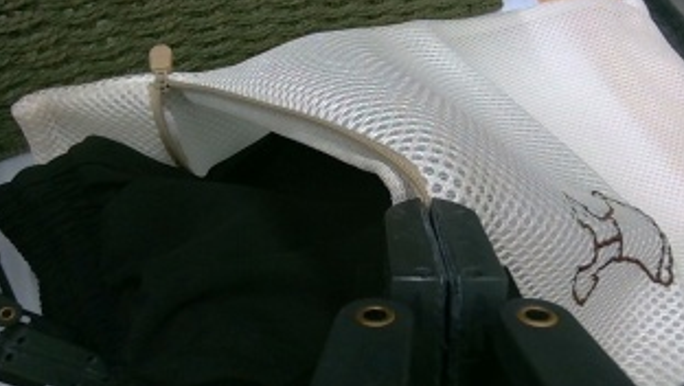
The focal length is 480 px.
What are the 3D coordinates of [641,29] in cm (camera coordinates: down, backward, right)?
(-11.7, -32.3, 21.3)

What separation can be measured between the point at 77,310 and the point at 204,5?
15.9cm

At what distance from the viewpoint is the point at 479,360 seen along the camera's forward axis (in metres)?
0.078

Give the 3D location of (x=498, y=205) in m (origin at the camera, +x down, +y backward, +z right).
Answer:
(0.004, -0.138, 0.047)

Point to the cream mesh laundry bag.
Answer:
(621, 152)

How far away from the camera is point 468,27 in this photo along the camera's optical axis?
318mm

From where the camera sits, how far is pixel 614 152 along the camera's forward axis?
288 mm

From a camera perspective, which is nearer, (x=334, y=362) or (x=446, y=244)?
(x=334, y=362)

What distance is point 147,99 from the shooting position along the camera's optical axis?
181mm

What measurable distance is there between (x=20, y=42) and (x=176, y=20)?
69 mm

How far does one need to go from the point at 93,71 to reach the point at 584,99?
293 millimetres

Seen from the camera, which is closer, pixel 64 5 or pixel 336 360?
pixel 336 360

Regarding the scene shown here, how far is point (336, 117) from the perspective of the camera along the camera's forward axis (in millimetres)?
147

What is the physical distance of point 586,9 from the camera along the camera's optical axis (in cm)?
33.0

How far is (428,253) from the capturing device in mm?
86

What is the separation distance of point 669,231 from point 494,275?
0.253 metres

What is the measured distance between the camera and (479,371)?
78 mm
